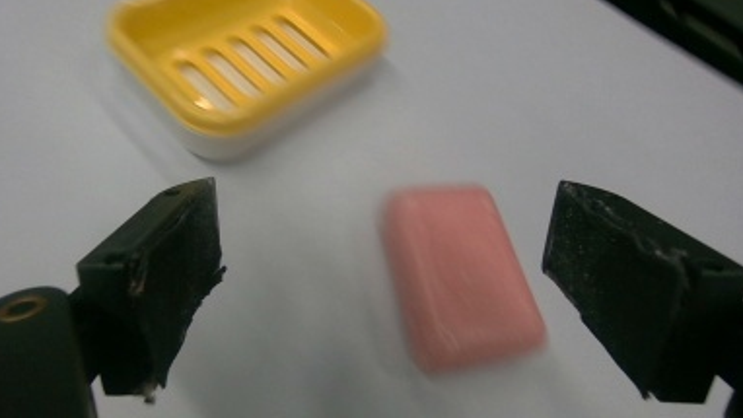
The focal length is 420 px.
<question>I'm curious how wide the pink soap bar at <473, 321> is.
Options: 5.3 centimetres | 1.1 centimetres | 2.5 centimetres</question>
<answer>5.3 centimetres</answer>
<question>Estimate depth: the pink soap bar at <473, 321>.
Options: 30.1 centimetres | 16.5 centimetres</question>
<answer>16.5 centimetres</answer>
